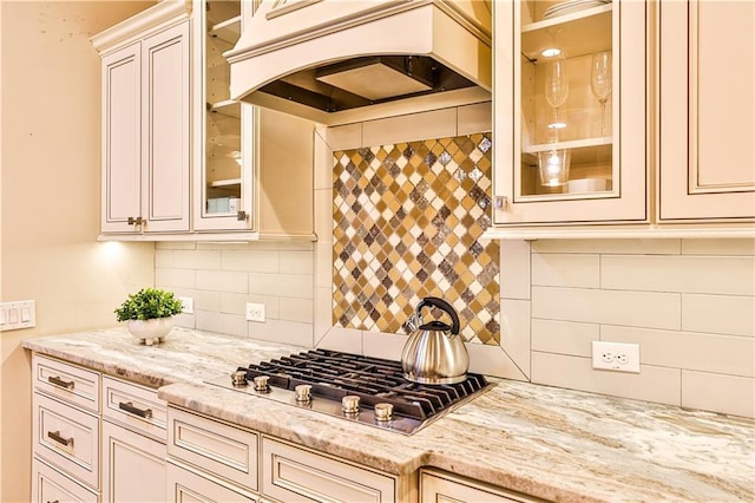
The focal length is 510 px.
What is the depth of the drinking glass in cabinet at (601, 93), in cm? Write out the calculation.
Edges: (602, 51), (601, 136)
Physical span ≈ 21.1 cm
Span in pixels = √((602 − 601)² + (136 − 51)²) = 85 px
Distance = focal length × physical span ÷ span in pixels = 510 × 21.1 ÷ 85 = 126.6 cm
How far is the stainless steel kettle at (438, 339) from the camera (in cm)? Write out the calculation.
Edges: (433, 296), (433, 384)
Physical span ≈ 26.4 cm
Span in pixels = 384 − 296 = 88 px
Distance = focal length × physical span ÷ span in pixels = 510 × 26.4 ÷ 88 = 153.0 cm
